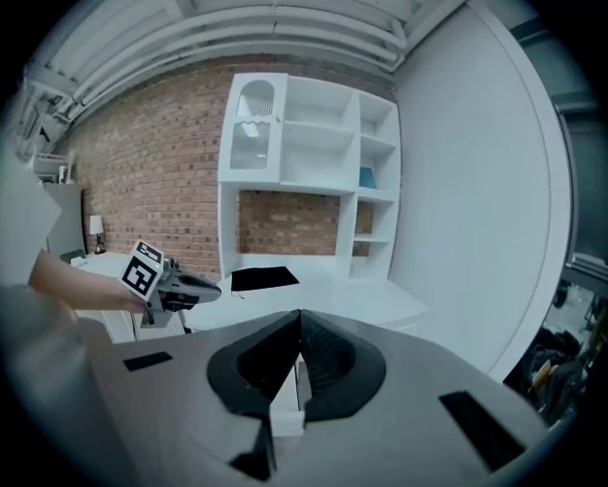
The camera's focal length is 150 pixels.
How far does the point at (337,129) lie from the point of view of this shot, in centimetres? It's 65.7 cm away.
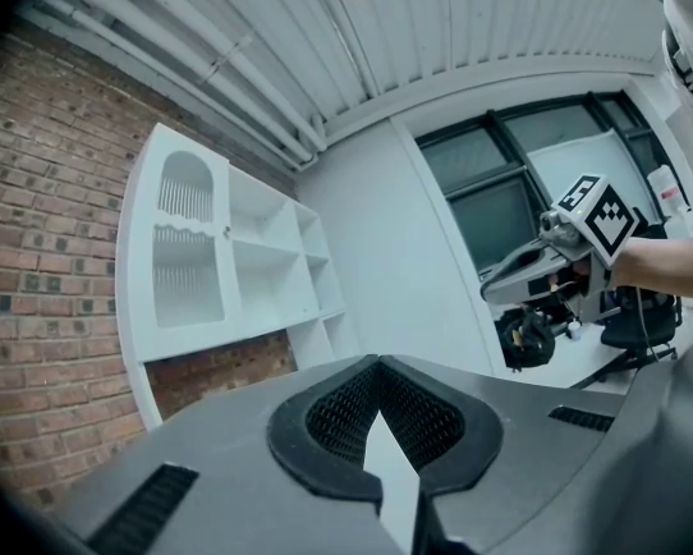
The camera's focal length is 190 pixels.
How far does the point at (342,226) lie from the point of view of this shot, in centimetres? It's 154.1 cm away.
